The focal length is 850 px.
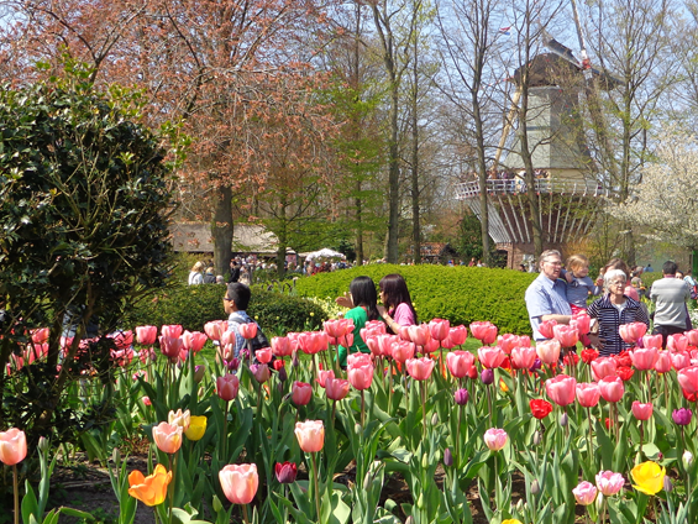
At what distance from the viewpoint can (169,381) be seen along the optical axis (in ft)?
13.6

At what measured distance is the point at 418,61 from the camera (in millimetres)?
28253

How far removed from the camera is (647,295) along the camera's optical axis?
879 inches

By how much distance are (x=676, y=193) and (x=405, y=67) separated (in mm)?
13447

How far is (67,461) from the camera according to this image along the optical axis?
4169 mm

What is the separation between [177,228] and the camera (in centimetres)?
1626

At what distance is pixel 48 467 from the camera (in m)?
3.24

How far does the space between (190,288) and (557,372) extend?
8484 mm

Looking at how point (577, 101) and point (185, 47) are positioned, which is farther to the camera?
point (577, 101)

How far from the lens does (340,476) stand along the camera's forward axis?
4232 millimetres

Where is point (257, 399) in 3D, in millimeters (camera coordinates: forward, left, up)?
(3916, 423, -638)

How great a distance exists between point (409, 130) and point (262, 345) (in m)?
25.0

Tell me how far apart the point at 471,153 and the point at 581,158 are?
184 inches

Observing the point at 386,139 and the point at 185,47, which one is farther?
the point at 386,139

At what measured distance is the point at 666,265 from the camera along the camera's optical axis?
31.9 ft

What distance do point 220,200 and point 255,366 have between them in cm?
1413

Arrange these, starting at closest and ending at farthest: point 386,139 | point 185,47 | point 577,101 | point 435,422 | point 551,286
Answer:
point 435,422 < point 551,286 < point 185,47 < point 386,139 < point 577,101

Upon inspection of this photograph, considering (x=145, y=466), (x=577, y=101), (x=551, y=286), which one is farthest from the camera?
(x=577, y=101)

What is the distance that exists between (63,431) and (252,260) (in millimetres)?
40335

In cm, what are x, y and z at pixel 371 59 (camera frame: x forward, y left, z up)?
(2791, -73, 658)

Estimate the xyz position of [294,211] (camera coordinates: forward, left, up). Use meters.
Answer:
(25.64, 1.64, 1.50)

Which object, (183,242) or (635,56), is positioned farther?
(635,56)

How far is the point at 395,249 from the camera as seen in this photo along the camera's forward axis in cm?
2696
